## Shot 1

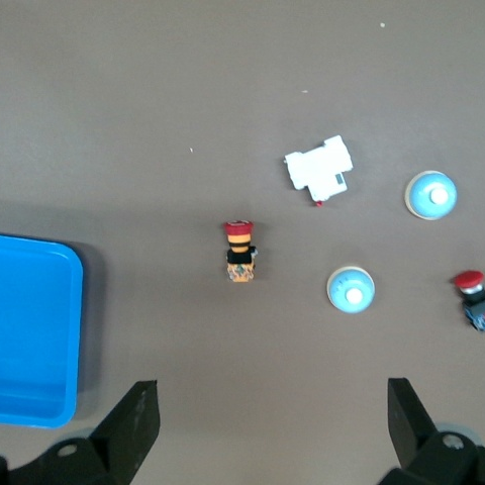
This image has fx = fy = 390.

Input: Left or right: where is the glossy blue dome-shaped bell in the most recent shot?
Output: Right.
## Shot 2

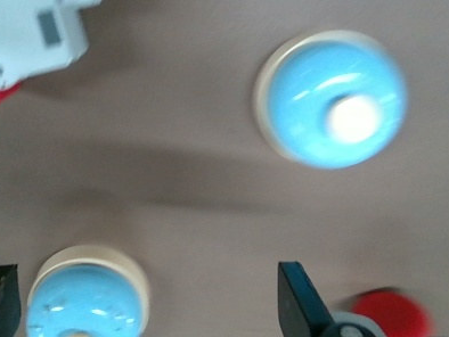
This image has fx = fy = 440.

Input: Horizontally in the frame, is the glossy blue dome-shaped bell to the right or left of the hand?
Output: Left.
